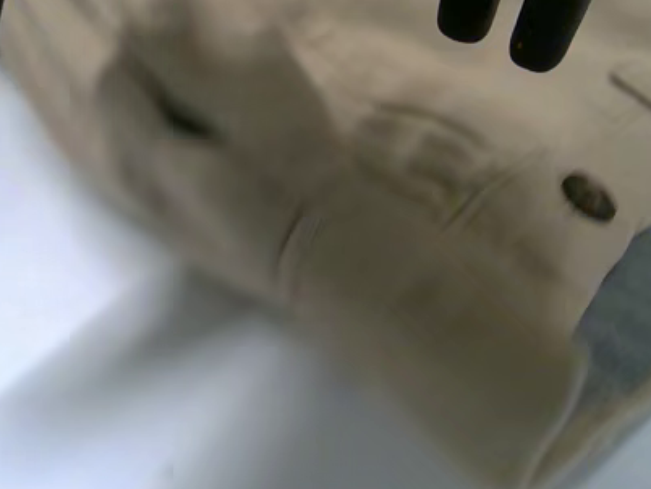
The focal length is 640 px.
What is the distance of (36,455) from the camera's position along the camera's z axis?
0.27 metres

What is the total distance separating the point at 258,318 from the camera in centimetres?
31.6

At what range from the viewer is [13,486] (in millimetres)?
263

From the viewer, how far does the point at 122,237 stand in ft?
1.09

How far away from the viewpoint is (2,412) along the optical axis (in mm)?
278
